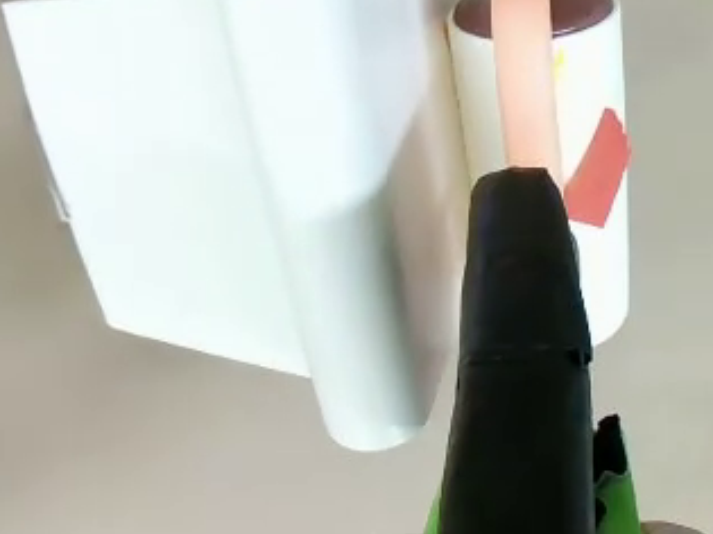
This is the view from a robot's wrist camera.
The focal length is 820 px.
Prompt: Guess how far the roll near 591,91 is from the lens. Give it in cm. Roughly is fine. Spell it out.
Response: Eighteen centimetres

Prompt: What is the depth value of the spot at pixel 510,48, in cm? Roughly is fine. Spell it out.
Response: Sixteen centimetres

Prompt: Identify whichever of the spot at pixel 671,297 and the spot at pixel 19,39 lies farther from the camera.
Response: The spot at pixel 671,297

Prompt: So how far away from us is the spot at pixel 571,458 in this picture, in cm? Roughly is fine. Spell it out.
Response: Eleven centimetres

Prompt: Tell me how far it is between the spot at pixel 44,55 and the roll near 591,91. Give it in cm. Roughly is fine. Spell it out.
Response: Fourteen centimetres

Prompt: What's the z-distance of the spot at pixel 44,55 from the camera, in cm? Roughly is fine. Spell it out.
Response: Twenty centimetres

